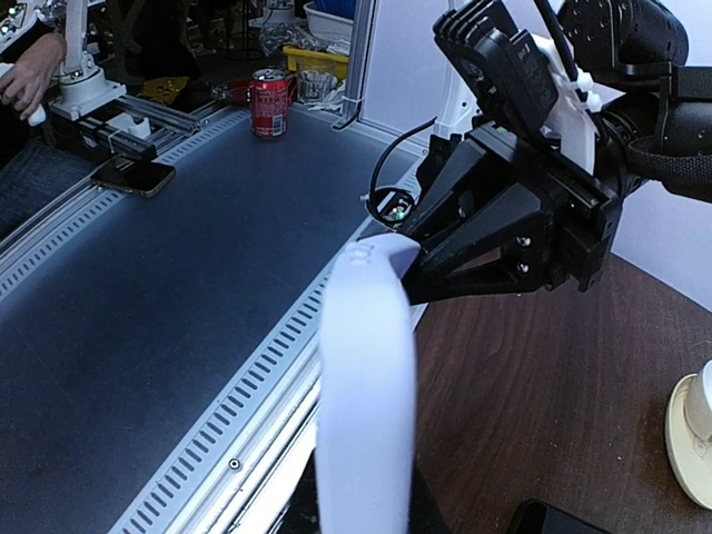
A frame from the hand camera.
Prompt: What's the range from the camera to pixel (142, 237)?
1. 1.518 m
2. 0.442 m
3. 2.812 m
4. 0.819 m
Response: 2

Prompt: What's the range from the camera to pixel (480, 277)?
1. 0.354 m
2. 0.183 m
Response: 2

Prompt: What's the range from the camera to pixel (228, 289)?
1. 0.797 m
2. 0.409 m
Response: 2

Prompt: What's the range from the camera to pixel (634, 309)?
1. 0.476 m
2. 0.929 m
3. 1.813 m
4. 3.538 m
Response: 1

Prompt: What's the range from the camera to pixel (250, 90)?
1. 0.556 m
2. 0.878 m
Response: 1

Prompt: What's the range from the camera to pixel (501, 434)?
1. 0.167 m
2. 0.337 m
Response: 2

